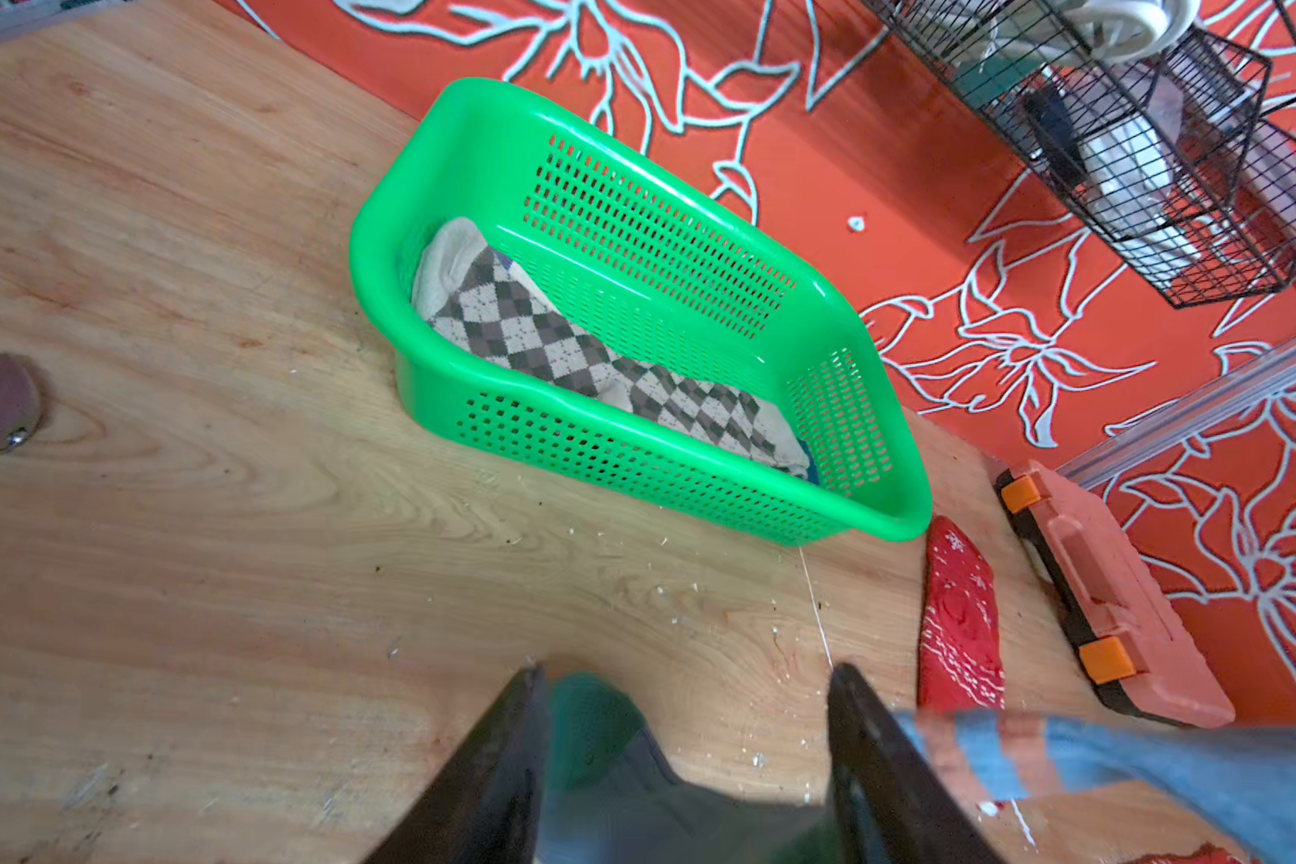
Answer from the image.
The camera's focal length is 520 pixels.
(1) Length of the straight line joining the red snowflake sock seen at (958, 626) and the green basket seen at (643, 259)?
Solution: 15.7 inches
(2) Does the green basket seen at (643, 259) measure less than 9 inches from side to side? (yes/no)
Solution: no
